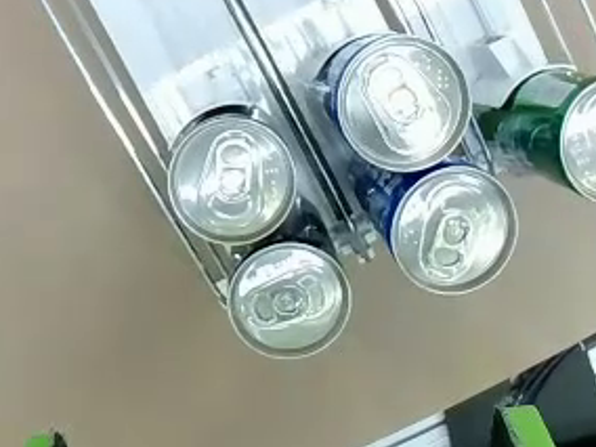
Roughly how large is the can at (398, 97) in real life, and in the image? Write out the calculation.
Physical size ≈ 5.5 cm
Opposite edges: (362, 39), (439, 161)
Apparent size = √((439 − 362)² + (161 − 39)²) = 144 px
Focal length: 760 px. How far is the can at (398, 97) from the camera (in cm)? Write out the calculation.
Depth = focal length × physical size ÷ apparent size = 760 × 5.5 ÷ 144 = 29.0 cm
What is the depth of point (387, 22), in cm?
39.9
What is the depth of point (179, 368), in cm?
46.0
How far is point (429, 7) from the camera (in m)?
0.396
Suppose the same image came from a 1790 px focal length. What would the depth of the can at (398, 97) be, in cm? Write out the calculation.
Depth = focal length × physical size ÷ apparent size = 1790 × 5.5 ÷ 144 = 68.4 cm
